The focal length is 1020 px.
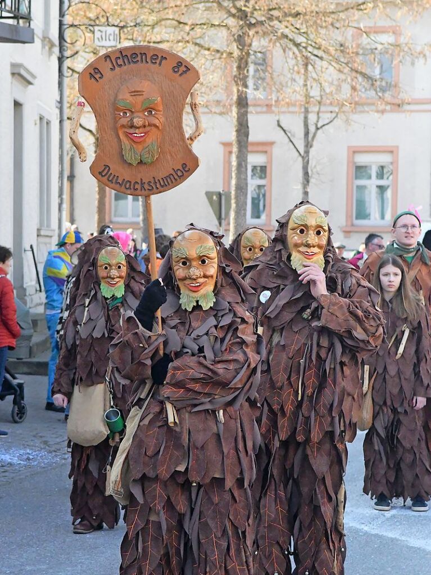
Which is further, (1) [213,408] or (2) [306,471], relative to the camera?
(2) [306,471]

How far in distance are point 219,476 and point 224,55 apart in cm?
1593

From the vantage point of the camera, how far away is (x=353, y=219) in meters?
32.3

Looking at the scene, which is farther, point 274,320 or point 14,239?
point 14,239

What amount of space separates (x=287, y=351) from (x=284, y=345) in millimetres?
39

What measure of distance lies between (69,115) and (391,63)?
10302mm

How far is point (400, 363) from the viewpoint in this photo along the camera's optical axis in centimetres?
716

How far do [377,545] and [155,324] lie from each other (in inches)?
103

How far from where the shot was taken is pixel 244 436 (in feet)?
14.4

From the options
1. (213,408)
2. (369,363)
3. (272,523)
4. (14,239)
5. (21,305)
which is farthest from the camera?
(14,239)

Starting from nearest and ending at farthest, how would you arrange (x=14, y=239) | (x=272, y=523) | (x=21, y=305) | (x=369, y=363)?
1. (x=272, y=523)
2. (x=369, y=363)
3. (x=21, y=305)
4. (x=14, y=239)

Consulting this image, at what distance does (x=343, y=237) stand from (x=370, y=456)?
2528cm

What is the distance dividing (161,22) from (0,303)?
36.8ft

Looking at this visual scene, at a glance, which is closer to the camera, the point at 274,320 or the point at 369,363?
the point at 274,320

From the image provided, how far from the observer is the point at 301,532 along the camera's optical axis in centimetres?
511

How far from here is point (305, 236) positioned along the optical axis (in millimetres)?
5250

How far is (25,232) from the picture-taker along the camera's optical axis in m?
17.1

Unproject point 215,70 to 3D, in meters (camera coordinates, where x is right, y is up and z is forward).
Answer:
(0.00, 4.20, 19.83)

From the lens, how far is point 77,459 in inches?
256

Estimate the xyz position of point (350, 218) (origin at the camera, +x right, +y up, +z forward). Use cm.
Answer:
(422, 215, 3206)

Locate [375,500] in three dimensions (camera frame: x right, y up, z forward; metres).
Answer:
(1.14, -1.52, 7.31)

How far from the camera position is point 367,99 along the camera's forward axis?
31000mm

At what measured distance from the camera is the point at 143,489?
168 inches
